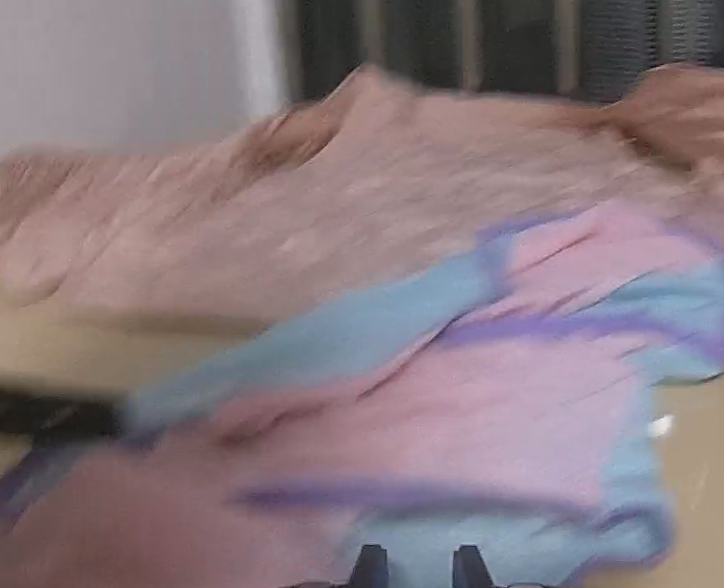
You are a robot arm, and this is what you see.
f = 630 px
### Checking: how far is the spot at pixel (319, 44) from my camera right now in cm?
91.8 cm.

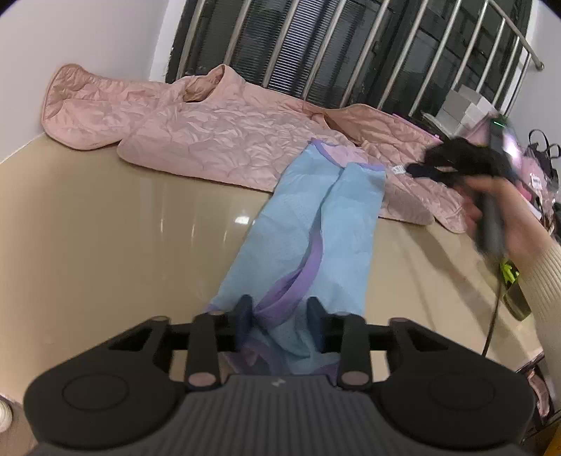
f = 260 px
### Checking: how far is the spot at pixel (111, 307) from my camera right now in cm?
14.3 cm.

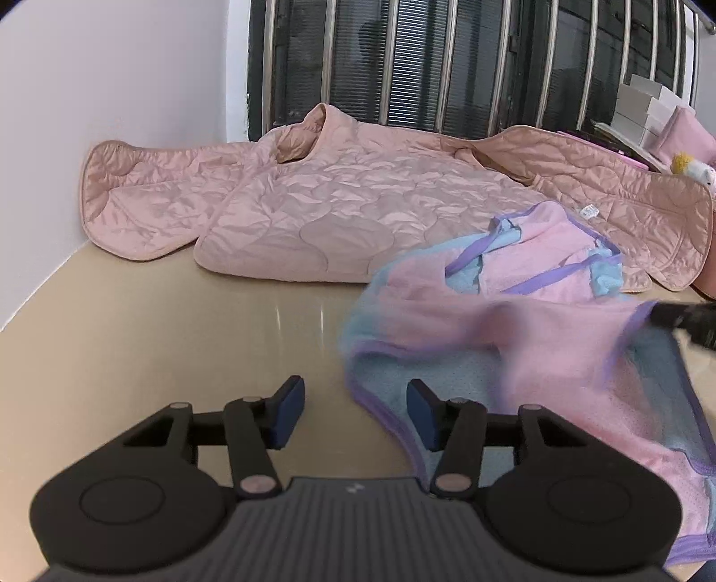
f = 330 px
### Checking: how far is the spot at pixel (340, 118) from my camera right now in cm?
61.1 cm.

